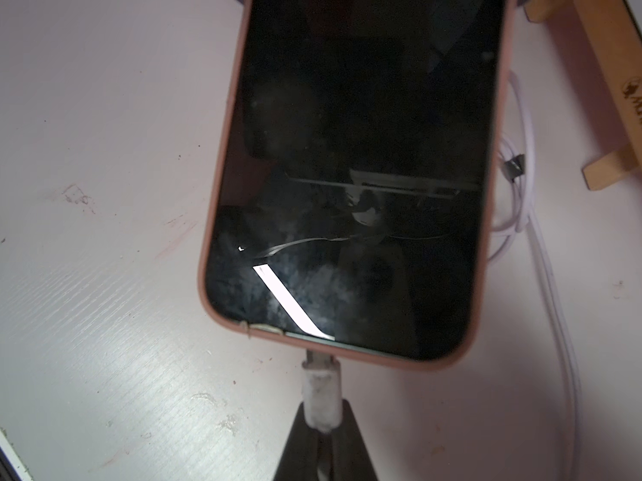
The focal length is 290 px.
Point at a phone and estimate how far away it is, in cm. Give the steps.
Location: (347, 242)
Edges: (219, 152), (490, 187)
Apparent size = √((490 - 219)² + (187 - 152)²) = 273 px
True size ≈ 7.6 cm
Depth = focal length · true size / apparent size = 290 · 7.6 / 273 = 8.1 cm
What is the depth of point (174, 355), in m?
0.183
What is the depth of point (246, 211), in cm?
8.5
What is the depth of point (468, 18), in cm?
7.5
